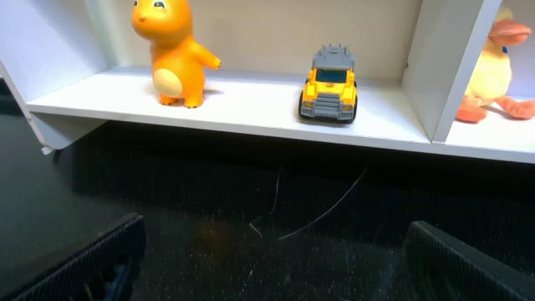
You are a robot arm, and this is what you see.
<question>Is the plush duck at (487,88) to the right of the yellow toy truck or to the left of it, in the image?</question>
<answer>Right.</answer>
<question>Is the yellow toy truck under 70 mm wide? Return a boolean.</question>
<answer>True</answer>
